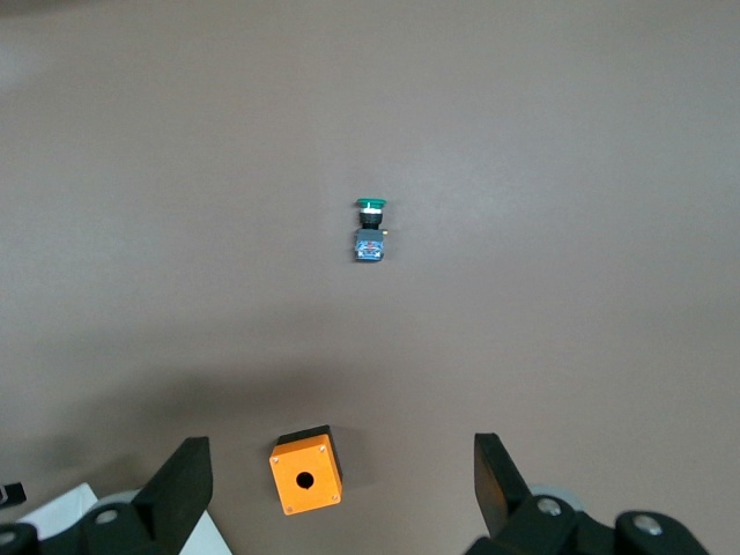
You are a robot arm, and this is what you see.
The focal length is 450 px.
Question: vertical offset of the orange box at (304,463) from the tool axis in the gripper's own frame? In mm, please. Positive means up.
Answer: -209

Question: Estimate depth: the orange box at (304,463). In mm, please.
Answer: 548

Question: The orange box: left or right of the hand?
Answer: left

